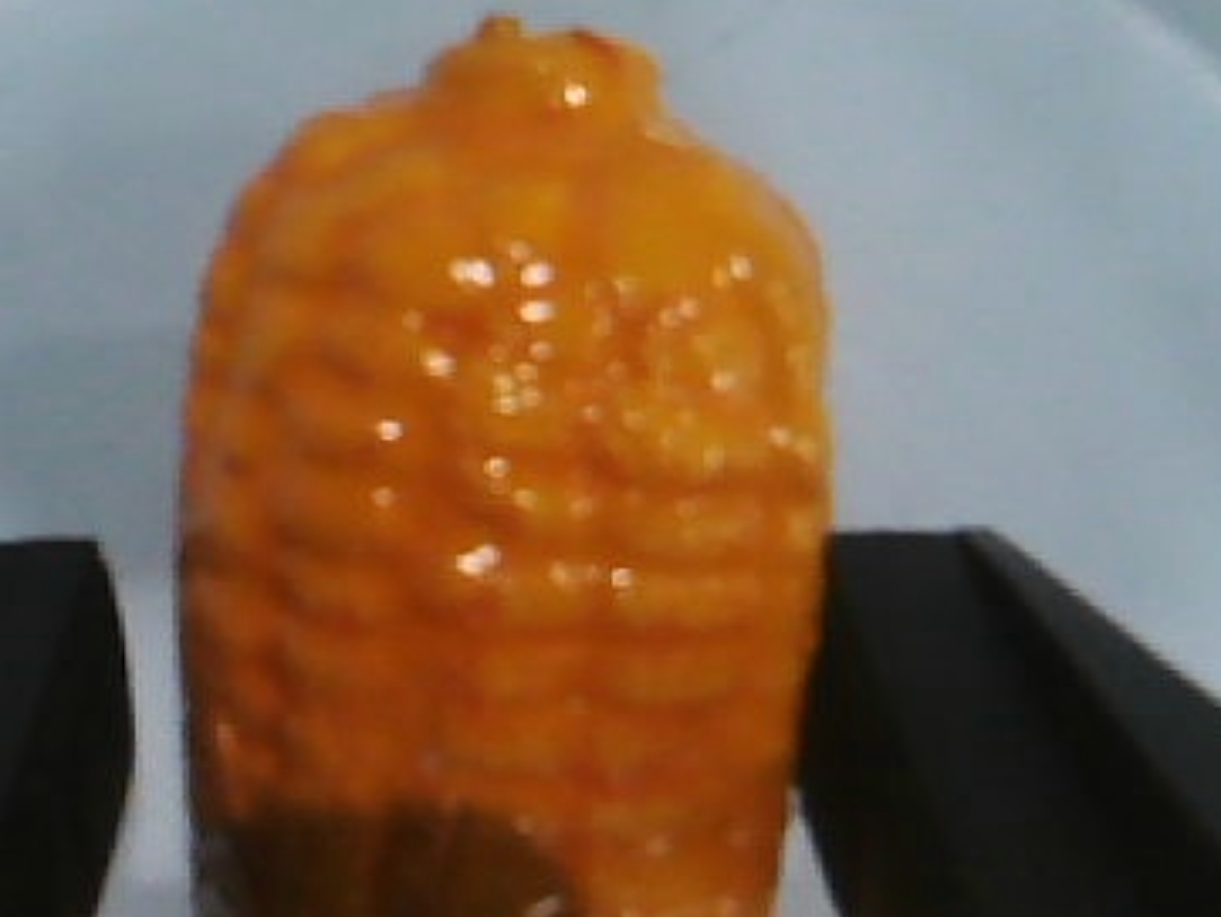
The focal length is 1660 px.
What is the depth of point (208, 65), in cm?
13.4
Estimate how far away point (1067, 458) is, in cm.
13.8
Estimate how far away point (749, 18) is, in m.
0.135
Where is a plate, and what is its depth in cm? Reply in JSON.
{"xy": [1131, 103], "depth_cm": 13.5}
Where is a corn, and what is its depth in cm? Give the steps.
Pixel: (509, 455)
Edges: (184, 541), (823, 541)
Apparent size = 823 - 184 = 639 px
Actual size ≈ 4.0 cm
Distance from the camera = focal length * actual size / apparent size = 1660 * 4.0 / 639 = 10.4 cm
